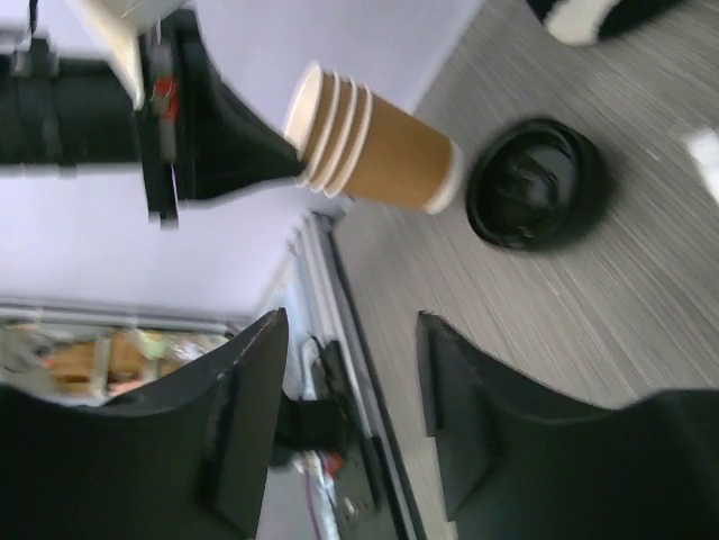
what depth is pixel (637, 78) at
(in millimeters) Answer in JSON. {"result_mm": 277}
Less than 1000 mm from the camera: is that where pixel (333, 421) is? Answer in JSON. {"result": true}
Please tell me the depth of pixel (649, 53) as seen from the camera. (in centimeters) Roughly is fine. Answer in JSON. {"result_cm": 27}
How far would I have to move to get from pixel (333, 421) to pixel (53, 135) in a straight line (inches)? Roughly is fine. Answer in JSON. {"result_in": 15}
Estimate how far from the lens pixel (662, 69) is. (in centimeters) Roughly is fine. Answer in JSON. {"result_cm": 26}
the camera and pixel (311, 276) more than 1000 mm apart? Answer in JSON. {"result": false}
